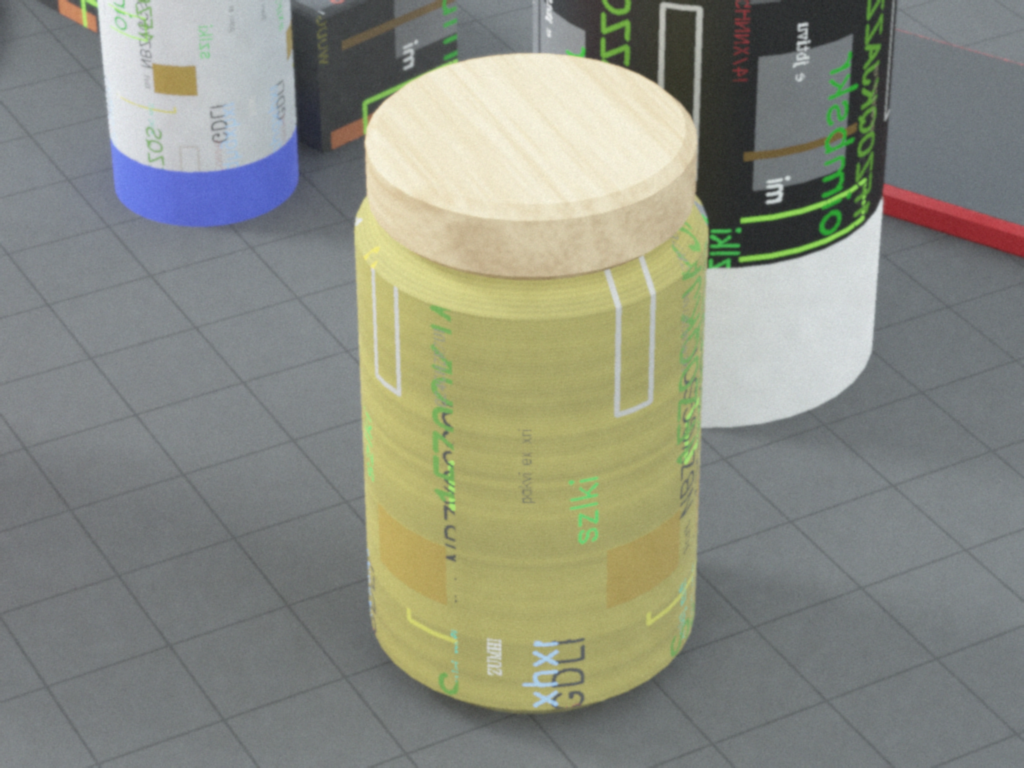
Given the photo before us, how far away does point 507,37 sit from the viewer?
79.3 centimetres

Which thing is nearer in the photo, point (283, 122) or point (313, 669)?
point (313, 669)

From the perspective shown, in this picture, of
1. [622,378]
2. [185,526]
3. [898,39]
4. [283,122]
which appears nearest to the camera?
[622,378]

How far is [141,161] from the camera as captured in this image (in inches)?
27.88

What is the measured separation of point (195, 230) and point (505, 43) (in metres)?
0.120

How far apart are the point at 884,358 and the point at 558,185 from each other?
0.177 metres

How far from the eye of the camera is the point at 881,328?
0.675 meters

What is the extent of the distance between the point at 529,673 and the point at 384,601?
0.032 meters

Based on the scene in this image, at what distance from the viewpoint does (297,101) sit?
0.740 m

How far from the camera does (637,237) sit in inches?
20.07

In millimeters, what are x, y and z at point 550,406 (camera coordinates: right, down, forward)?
(7, 4, 519)

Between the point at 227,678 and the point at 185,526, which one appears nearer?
the point at 227,678

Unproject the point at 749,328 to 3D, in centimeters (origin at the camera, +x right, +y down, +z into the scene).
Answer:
(5.0, -1.2, 63.0)

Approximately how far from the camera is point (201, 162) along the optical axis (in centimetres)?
70.4

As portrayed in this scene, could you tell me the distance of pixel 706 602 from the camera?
59.3 centimetres

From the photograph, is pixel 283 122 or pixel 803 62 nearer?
pixel 803 62

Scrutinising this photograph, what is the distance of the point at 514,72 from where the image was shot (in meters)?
0.540

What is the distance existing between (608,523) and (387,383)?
47 mm

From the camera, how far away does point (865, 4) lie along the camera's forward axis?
23.65 inches

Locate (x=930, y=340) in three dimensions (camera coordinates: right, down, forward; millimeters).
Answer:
(94, -10, 671)

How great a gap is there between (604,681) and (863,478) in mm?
97

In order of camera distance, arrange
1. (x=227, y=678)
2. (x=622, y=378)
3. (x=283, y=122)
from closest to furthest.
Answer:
(x=622, y=378), (x=227, y=678), (x=283, y=122)
